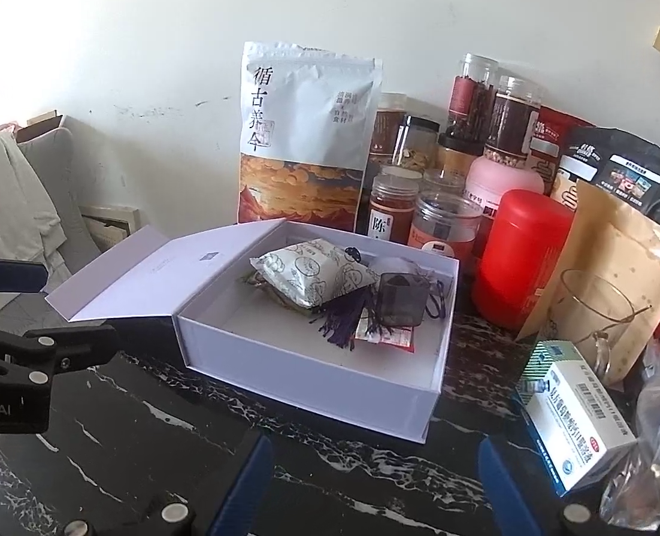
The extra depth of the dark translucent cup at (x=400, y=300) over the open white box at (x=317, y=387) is 59 millimeters.
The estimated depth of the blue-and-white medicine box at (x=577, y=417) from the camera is 213 millimeters.
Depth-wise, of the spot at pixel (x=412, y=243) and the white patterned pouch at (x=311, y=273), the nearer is the white patterned pouch at (x=311, y=273).
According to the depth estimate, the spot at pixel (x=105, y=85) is 777 millimeters from the camera.
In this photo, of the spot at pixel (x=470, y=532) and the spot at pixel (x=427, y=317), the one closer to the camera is the spot at pixel (x=470, y=532).
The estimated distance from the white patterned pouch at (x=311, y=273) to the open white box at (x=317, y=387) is 111 millimeters.
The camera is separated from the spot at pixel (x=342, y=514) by 208 millimeters.
